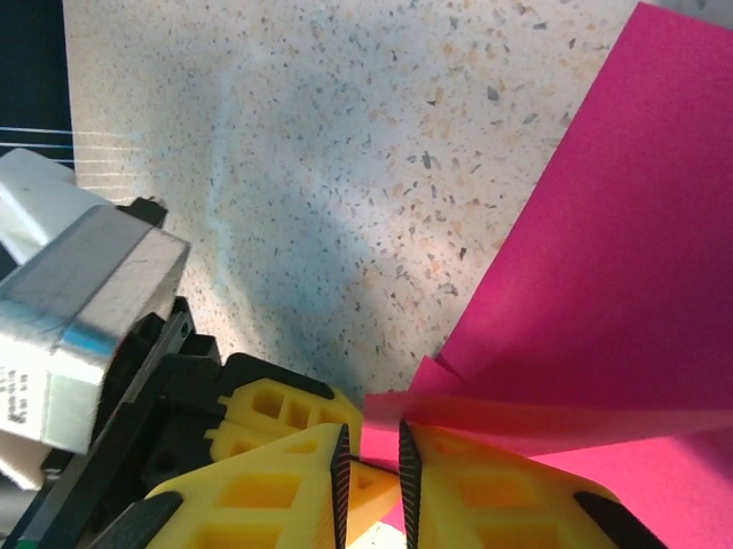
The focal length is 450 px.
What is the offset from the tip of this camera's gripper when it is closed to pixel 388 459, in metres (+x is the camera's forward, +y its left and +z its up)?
(0.046, -0.005, -0.021)

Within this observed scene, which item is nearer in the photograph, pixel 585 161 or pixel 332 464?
pixel 332 464

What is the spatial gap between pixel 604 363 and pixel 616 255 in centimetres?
2.4

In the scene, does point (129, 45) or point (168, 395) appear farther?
point (129, 45)

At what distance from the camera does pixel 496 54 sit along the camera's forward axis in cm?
11.1

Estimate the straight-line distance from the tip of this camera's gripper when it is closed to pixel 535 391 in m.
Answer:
0.047

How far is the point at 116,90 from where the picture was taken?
1.188 feet

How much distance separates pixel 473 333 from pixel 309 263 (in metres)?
0.083

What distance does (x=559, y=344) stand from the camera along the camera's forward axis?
0.107 metres

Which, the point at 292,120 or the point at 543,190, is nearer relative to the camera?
the point at 543,190

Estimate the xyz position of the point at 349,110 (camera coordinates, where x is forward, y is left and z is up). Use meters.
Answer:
(0.154, 0.006, 0.058)

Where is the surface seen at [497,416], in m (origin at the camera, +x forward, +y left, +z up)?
(0.116, -0.033, -0.036)

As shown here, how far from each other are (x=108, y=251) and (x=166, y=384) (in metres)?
0.062

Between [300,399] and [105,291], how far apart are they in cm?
8.2

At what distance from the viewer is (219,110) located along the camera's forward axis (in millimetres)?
228

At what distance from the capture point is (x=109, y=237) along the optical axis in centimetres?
9.7

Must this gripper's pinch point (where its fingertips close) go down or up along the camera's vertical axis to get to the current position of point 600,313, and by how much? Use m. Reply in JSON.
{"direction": "up", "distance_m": 0.027}

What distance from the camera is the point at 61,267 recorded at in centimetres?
8.7

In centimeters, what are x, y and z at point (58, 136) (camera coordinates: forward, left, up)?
(54.6, 38.1, 17.6)

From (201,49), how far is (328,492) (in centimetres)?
24.3

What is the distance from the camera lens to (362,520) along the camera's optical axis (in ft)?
0.459

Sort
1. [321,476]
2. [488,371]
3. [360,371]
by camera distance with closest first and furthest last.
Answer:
[321,476] < [488,371] < [360,371]

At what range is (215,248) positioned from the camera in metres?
0.257

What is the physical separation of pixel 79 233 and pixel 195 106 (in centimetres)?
18.3

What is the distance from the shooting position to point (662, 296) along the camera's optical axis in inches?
3.51

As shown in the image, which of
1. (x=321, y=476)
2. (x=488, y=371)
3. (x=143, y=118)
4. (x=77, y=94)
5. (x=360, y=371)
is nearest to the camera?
(x=321, y=476)

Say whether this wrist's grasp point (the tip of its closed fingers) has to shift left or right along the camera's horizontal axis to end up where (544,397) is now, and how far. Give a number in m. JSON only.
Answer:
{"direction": "right", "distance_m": 0.043}
